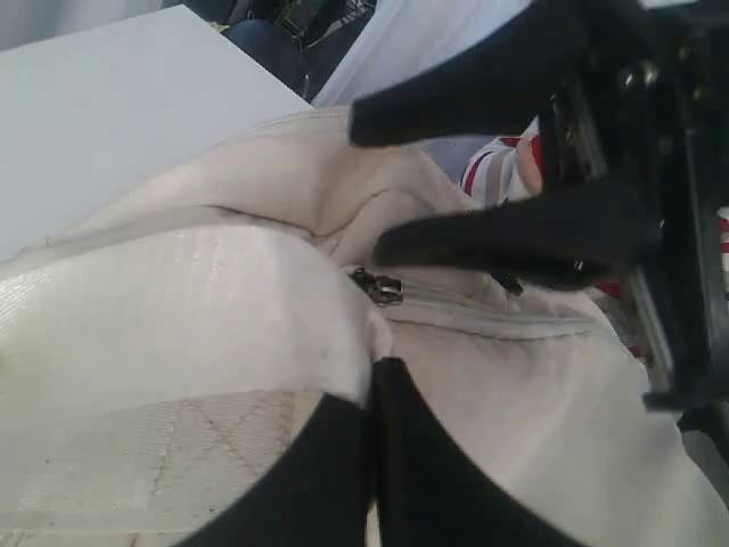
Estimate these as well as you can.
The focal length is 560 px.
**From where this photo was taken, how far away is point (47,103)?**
Point (47,103) sits about 43.6 cm away.

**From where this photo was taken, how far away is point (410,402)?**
Point (410,402) sits about 9.5 cm away.

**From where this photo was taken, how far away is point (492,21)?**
Point (492,21) sits about 200.5 cm away.

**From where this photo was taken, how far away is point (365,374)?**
Point (365,374) sits about 10.6 cm away.

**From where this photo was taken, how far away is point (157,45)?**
Point (157,45) sits about 59.4 cm away.

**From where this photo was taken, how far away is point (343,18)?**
Point (343,18) sits about 262.5 cm away.

